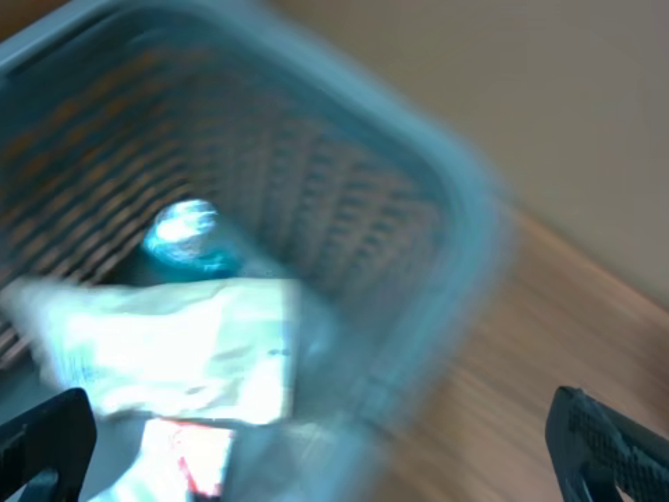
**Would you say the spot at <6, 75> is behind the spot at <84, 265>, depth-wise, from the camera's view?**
No

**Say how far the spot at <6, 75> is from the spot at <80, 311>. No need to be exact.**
19 cm

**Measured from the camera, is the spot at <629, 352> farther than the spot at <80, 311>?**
Yes

